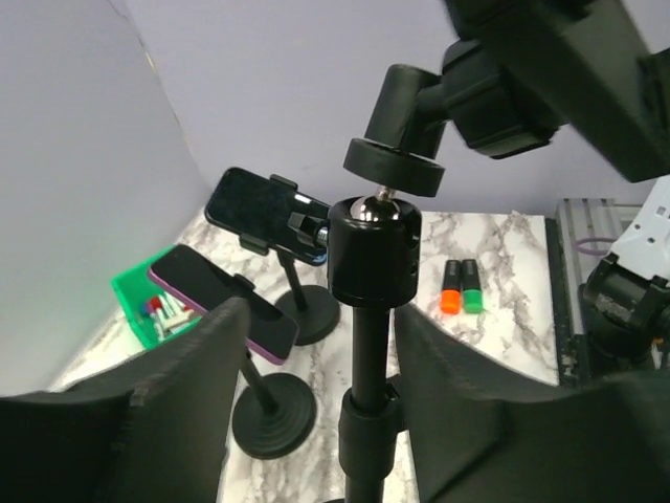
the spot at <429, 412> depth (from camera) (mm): 84
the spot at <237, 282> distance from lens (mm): 411
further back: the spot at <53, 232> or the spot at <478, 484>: spot at <53, 232>
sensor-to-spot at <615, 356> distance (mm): 492
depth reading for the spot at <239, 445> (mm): 502
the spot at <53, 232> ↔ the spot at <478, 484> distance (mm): 729
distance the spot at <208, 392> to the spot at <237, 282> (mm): 319
